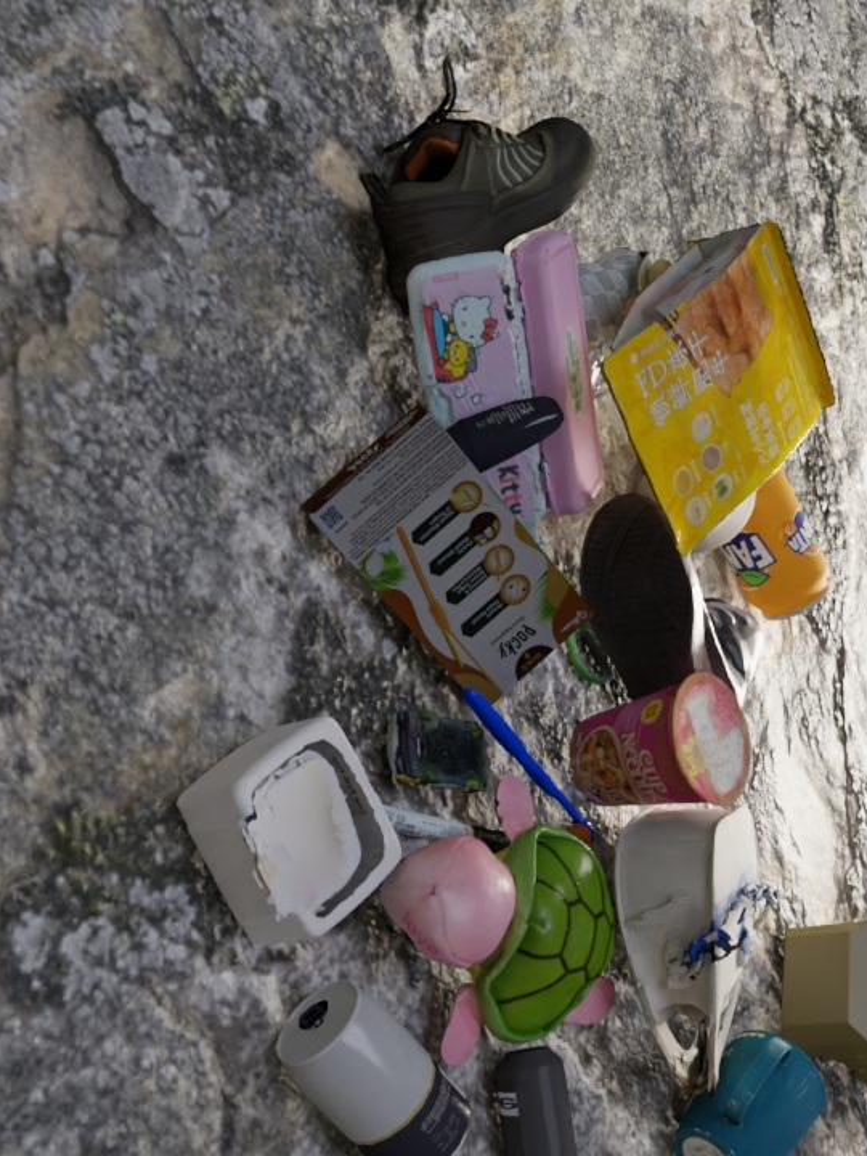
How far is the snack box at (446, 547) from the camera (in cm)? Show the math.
Edges: (396, 425), (576, 630)
True size across the view ~ 18.1 cm
Size in pixels = sqrt((576 - 396)**2 + (630 - 425)**2) = 273 px
Focal length ~ 1470 px
Depth = focal length * true size / size in pixels = 1470 * 18.1 / 273 = 97.5 cm
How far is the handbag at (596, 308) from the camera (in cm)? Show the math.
Edges: (616, 249), (534, 395)
True size across the view ~ 13.1 cm
Size in pixels = sqrt((616 - 534)**2 + (395 - 249)**2) = 167 px
Depth = focal length * true size / size in pixels = 1470 * 13.1 / 167 = 115.3 cm
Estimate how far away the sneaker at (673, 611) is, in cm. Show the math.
Edges: (591, 519), (744, 695)
True size across the view ~ 18.2 cm
Size in pixels = sqrt((744 - 591)**2 + (695 - 519)**2) = 233 px
Depth = focal length * true size / size in pixels = 1470 * 18.2 / 233 = 114.8 cm
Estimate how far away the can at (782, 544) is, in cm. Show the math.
Edges: (759, 487), (815, 604)
True size across the view ~ 11.5 cm
Size in pixels = sqrt((815 - 759)**2 + (604 - 487)**2) = 130 px
Depth = focal length * true size / size in pixels = 1470 * 11.5 / 130 = 130.0 cm
